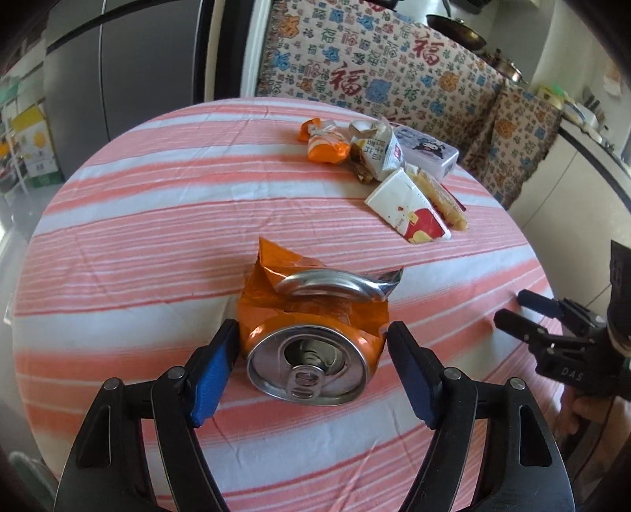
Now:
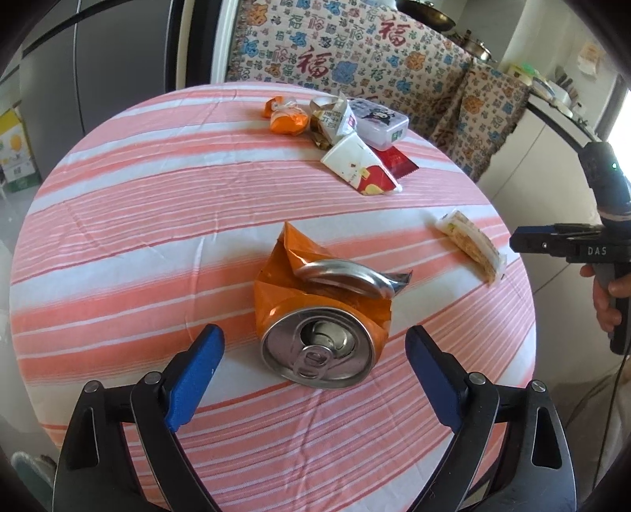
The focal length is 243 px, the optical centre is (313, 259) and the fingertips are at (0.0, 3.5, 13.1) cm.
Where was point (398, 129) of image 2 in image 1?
[449, 164]
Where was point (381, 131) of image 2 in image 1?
[435, 166]
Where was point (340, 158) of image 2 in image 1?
[387, 200]
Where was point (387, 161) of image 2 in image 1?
[434, 202]
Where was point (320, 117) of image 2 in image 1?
[363, 146]
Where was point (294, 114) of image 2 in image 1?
[335, 142]
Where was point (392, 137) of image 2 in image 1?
[444, 173]
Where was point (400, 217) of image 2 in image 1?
[448, 271]
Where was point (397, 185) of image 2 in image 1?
[446, 231]
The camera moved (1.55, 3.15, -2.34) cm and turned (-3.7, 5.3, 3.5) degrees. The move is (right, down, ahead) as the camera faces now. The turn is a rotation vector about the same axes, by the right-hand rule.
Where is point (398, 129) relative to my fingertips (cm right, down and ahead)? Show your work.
Same point in image 1: (449, 164)
Lens distortion: too large to triangulate
Estimated depth ≈ 24.9 cm
Right of the camera ≈ 10.2 cm
Down from the camera ≈ -15.6 cm
Offset = (right, down, depth) − fingertips = (10.2, -15.6, 24.9) − (0.0, 3.5, 13.1) = (10.2, -19.1, 11.8) cm
Between the fingers? no
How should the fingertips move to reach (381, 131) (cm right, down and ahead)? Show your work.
Same point in image 1: (435, 166)
Lens distortion: too large to triangulate
Estimated depth ≈ 24.6 cm
Right of the camera ≈ 7.9 cm
Down from the camera ≈ -14.8 cm
Offset = (right, down, depth) − fingertips = (7.9, -14.8, 24.6) − (0.0, 3.5, 13.1) = (7.9, -18.3, 11.5) cm
Between the fingers? no
